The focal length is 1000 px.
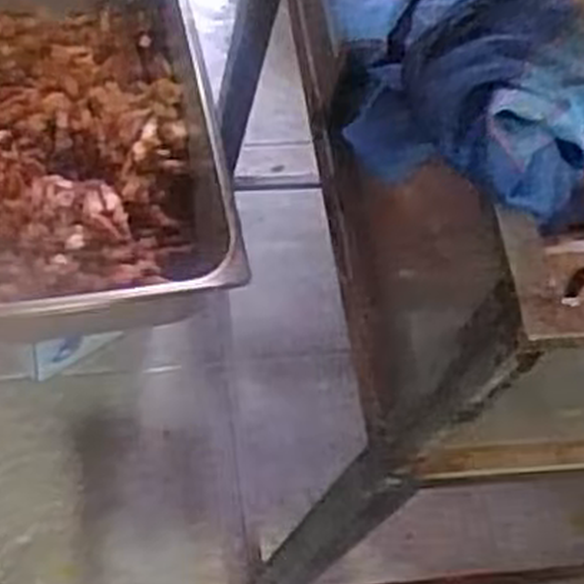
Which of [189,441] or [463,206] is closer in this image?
[463,206]

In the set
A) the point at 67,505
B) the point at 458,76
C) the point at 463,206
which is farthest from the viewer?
the point at 67,505

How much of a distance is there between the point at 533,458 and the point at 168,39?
2.495 feet

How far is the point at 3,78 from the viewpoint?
1218 millimetres

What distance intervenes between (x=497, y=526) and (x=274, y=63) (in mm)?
810

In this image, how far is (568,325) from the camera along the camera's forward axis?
516 mm

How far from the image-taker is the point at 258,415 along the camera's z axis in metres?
1.497

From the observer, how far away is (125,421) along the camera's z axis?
4.795 feet

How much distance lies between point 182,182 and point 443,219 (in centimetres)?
31.2

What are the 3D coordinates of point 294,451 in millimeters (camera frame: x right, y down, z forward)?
(0, 242, 1544)

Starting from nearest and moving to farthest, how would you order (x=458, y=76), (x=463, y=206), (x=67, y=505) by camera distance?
(x=458, y=76), (x=463, y=206), (x=67, y=505)

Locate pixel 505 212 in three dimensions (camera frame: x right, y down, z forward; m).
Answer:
(0.108, -0.041, 0.529)

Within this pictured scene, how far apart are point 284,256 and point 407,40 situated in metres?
1.100

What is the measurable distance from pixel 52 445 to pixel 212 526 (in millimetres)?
256

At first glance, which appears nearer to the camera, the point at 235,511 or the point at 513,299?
the point at 513,299

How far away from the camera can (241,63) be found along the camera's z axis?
1.154 m

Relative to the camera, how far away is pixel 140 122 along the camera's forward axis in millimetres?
1213

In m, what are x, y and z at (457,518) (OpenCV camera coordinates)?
(0.236, 0.330, 1.509)

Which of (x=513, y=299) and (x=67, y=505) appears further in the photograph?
(x=67, y=505)

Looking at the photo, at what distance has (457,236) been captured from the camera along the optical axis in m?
1.174

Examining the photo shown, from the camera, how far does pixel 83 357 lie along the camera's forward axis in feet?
4.853

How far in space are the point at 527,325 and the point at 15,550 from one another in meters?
1.037

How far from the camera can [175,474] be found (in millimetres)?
1444
